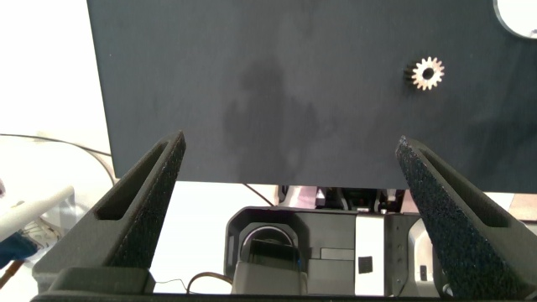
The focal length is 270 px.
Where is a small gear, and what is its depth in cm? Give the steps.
Position in the image: (428, 70)
Opposite edges: (412, 82), (441, 65)
Size in the image = √((441 − 412)² + (82 − 65)²) = 34 px
Real size ≈ 4.2 cm
Distance from the camera = focal length × real size ÷ size in the image = 270 × 4.2 ÷ 34 = 33.4 cm
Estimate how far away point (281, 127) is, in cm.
40.5
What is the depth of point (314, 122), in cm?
40.2
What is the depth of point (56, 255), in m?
0.066
